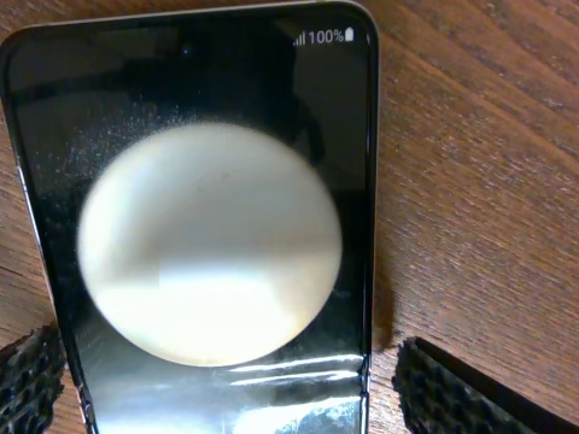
Which way and how far, horizontally and vertically, to line the fingers up with the phone @ (262, 71)? (in centimetres) No need to be exact. Reply in plain English. Answer: You'd go 1 centimetre to the right and 6 centimetres up.
remaining gripper advance to the phone @ (262, 71)? (in centimetres) No need to be exact. Reply in plain English. Answer: 1 centimetre along the approach axis.
